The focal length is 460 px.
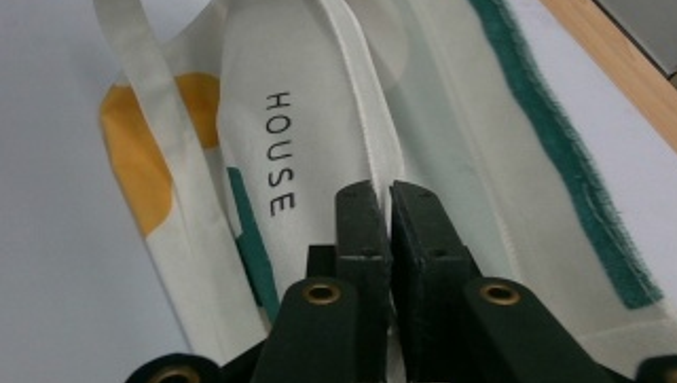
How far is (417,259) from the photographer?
0.08 metres

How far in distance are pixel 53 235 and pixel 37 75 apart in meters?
0.12

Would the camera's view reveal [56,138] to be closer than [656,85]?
Yes

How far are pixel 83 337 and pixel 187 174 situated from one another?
0.328 ft

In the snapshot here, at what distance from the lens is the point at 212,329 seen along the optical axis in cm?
23.6

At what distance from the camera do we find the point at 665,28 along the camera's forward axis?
4.162 feet

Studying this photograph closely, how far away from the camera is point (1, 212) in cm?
26.1

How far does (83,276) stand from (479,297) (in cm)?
24.7

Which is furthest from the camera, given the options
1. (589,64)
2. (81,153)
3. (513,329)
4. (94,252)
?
(589,64)

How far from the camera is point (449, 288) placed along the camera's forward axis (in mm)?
76

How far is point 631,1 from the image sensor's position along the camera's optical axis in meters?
1.33

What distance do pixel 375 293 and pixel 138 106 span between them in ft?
0.80

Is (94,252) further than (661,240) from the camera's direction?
No

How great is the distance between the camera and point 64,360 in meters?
0.23

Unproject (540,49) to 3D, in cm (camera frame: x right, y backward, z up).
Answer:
(18.2, -41.2, 12.8)

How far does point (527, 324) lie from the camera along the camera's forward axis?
6.2 centimetres

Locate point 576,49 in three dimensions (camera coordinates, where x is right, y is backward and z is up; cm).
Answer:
(22.0, -42.0, 13.1)

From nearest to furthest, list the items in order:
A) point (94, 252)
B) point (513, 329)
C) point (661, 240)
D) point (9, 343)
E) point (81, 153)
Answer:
point (513, 329) < point (9, 343) < point (94, 252) < point (81, 153) < point (661, 240)

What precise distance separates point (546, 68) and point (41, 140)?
1.289 ft

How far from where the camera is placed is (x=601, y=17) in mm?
484

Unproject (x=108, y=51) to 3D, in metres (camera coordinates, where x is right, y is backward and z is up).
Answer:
(-0.164, -0.327, 0.100)

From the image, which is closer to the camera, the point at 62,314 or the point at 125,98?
the point at 62,314
